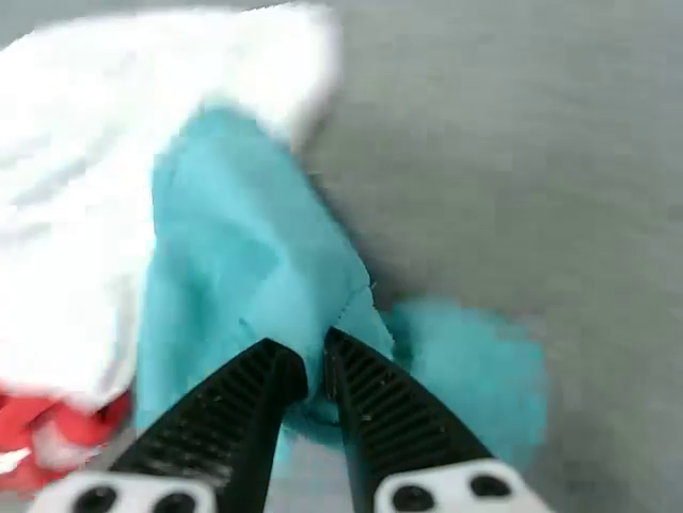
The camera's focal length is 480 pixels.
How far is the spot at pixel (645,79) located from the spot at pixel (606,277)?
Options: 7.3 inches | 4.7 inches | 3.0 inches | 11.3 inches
4.7 inches

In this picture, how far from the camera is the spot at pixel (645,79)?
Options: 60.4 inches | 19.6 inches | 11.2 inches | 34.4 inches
11.2 inches

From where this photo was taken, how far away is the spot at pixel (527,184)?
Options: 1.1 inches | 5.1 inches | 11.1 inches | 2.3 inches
11.1 inches

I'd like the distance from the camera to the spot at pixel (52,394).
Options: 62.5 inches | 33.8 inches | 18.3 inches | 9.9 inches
9.9 inches

